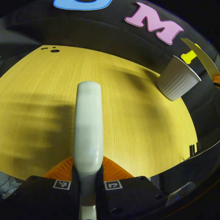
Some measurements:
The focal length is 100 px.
Input: What distance is the broom at pixel (88, 122) from the camera at? Answer in inches. Return JSON.
Output: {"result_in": 4.5}
Input: Range to the point at (87, 42)? Answer in inches. Return JSON.
Output: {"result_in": 19.2}
Input: Camera distance of the point at (85, 133)? Answer in inches. Return JSON.
Output: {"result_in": 4.3}
Input: Is the point at (159, 74) further back in the scene than the point at (46, 131)? Return JSON.
Output: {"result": true}
Input: the depth at the point at (43, 169)? Answer in inches. Return JSON.
Output: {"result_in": 5.5}
Input: Is the distance from the camera to the point at (35, 123) smaller than the distance from the camera to the point at (48, 178)? Return JSON.
Output: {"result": false}
